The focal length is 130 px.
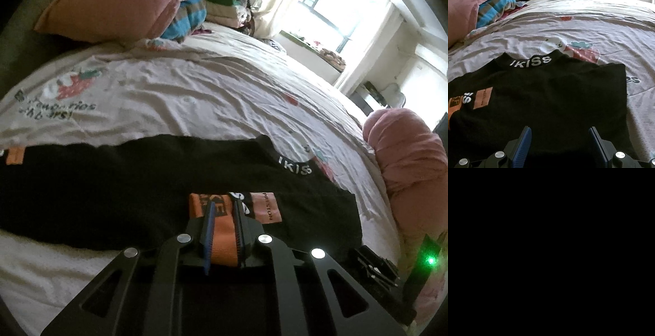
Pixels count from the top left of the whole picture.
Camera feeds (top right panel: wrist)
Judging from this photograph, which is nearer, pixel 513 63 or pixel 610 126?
pixel 610 126

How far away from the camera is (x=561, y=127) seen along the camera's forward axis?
0.506 feet

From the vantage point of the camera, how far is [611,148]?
0.251ft

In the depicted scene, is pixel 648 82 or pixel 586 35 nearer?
pixel 648 82

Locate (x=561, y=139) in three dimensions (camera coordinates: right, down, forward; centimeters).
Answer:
(1.1, 6.6, 14.3)

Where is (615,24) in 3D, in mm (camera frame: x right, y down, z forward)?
(218, -213, 377)

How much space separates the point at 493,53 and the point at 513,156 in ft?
1.190

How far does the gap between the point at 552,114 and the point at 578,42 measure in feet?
0.717

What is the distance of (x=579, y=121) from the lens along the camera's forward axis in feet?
0.508

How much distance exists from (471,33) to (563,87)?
0.564 m

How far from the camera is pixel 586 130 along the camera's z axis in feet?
0.471

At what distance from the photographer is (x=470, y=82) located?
0.895 feet

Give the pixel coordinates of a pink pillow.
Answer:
[456,14]

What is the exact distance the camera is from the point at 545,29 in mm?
419

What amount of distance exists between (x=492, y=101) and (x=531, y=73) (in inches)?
3.53

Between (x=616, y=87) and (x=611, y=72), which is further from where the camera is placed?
(x=611, y=72)

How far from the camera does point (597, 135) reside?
9.3cm

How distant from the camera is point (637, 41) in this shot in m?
0.288
